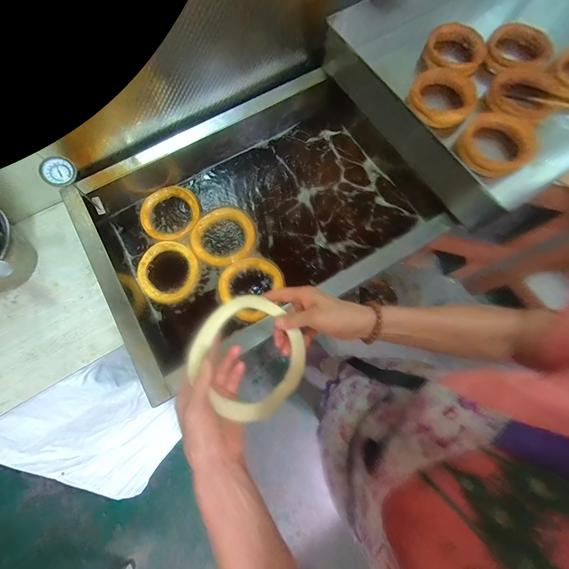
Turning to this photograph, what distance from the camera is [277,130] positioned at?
29.63 inches

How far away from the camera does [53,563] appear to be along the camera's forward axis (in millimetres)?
1021

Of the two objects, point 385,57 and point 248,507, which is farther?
point 385,57

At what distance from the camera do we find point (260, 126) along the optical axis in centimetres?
74.7

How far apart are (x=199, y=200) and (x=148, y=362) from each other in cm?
44.9

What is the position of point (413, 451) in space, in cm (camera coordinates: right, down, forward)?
(12.4, 16.1, 24.4)

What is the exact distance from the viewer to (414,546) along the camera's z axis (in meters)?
0.201

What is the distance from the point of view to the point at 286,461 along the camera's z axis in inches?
44.33

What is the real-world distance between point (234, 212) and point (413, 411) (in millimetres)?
601

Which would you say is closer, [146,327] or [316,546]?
[146,327]

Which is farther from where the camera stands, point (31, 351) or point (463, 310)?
point (31, 351)

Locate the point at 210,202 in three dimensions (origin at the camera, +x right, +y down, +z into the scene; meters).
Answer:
(-0.211, -0.234, 0.723)

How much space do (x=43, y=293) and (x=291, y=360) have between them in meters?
0.653

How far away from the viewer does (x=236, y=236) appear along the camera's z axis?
68.0 centimetres

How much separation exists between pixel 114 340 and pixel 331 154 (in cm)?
75.0

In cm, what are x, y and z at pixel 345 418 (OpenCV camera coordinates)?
(14.0, 30.6, 57.8)

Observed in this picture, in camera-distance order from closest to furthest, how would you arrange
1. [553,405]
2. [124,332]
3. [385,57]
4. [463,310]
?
[553,405] < [463,310] < [124,332] < [385,57]

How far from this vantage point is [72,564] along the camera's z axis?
1021 millimetres

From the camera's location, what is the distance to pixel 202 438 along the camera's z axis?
270mm

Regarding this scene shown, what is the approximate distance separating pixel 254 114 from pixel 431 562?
2.965ft

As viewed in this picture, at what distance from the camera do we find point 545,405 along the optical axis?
19.0 centimetres

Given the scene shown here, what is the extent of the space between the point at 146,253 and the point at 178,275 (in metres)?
0.096

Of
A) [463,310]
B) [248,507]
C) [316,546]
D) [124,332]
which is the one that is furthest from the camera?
[316,546]
